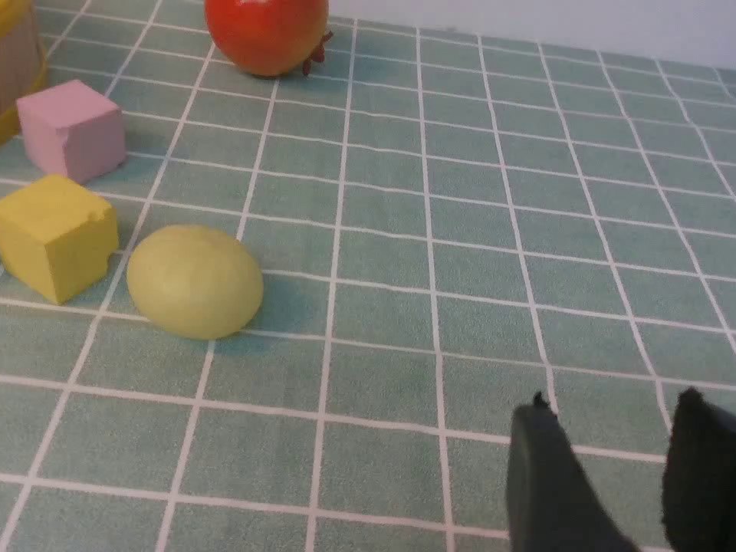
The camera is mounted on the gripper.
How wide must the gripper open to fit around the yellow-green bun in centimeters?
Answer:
5.3
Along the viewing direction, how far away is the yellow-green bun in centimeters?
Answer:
26.6
